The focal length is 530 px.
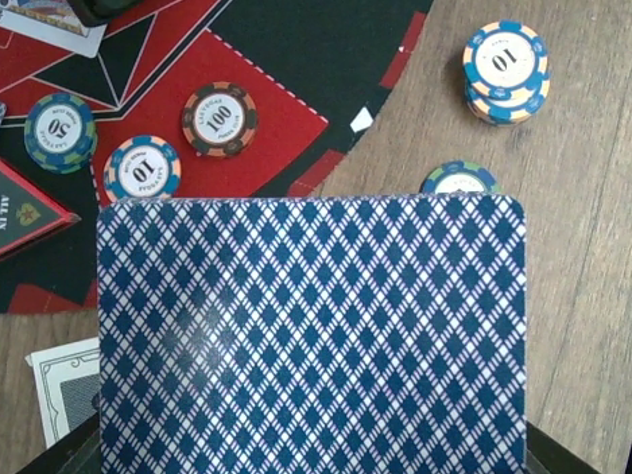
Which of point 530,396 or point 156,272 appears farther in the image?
point 530,396

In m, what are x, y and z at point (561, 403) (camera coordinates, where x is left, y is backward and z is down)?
(-0.121, -0.263, 0.082)

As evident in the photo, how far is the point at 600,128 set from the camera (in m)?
0.271

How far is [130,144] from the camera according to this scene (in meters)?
0.283

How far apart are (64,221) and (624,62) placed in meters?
0.307

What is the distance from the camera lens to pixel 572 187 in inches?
10.64

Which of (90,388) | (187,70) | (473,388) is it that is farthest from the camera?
(187,70)

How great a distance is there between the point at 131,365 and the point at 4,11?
0.315m

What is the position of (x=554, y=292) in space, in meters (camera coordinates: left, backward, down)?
(-0.120, -0.267, 0.028)

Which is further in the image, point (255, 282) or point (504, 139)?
point (504, 139)

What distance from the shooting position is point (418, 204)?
71 millimetres

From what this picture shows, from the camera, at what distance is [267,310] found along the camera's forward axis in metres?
0.072

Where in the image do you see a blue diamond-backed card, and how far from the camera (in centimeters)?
[309, 356], 7.2 centimeters

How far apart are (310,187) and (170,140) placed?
82 mm

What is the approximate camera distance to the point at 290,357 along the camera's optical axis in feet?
0.236

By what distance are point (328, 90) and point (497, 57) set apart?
8.6cm

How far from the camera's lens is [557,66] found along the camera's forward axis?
0.903 feet

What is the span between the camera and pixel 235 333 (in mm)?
73
